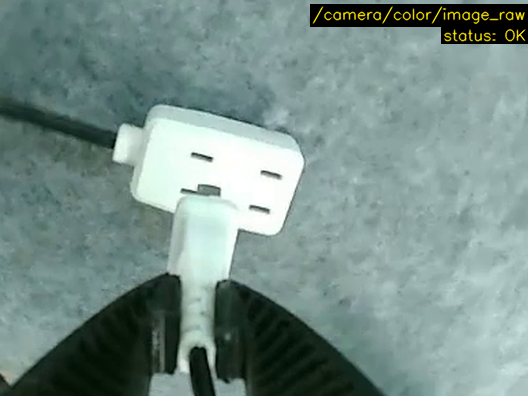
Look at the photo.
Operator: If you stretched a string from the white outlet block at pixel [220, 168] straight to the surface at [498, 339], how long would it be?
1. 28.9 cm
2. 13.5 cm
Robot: 2.
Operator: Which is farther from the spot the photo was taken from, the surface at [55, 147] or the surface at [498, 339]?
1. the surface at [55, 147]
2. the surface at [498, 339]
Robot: 2.
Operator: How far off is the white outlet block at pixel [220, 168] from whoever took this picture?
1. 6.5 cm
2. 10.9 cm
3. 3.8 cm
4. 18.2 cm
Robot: 4.
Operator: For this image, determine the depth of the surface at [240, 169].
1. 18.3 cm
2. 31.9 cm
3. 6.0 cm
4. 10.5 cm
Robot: 1.
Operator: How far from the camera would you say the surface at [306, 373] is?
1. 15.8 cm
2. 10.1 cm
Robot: 2.
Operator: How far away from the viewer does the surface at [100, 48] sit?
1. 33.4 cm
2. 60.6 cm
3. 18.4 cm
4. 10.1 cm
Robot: 3.
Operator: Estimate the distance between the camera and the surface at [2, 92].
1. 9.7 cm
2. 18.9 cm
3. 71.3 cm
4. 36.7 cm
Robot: 2.
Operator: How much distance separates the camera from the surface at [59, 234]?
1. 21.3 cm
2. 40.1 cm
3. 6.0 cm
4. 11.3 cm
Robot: 1.
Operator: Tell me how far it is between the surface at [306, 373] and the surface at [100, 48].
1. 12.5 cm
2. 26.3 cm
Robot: 1.
